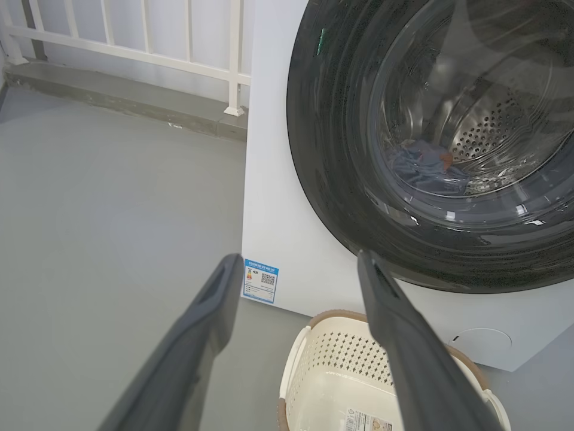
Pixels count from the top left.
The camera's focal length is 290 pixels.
Question: depth from camera for pixel (70, 293)
Answer in cm. Use a full sentence.
Answer: From the lens, pixel (70, 293) is about 56.8 cm away.

Question: Given 30 cm, is pixel (498, 364) nearer the camera than that? True or false?
Answer: False

Question: Checking: how far is pixel (110, 159) from my camera right now? Answer in cm. Use a full sentence.
Answer: The camera sees pixel (110, 159) at a depth of 94.2 cm.

